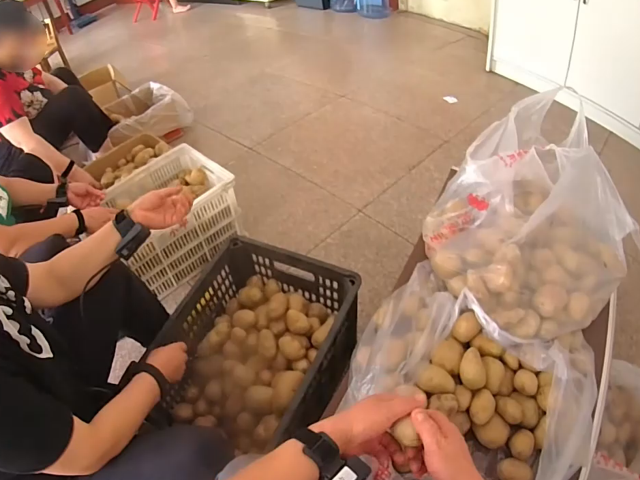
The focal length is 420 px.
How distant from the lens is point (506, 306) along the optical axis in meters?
0.760

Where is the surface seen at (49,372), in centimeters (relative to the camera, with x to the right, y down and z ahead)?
(-39.5, 18.8, 50.0)

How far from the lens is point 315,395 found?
2.969ft

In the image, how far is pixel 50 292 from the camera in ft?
2.156

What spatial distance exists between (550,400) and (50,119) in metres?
1.930

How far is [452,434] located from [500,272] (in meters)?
0.366

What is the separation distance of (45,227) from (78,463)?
715mm

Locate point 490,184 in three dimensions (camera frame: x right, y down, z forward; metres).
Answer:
(0.405, -0.140, 0.931)

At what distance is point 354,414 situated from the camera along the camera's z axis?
49.4 cm

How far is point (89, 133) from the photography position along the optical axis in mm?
1593

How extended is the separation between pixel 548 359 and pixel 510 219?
363 mm

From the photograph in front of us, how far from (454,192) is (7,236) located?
44.10 inches

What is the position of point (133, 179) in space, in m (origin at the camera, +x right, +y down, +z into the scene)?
(-0.636, -0.225, 1.348)

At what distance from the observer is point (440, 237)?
0.950 metres

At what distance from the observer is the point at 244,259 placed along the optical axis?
3.506 feet

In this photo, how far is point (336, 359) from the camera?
989mm

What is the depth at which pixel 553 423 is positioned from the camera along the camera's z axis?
572 millimetres

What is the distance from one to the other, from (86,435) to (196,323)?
0.502m
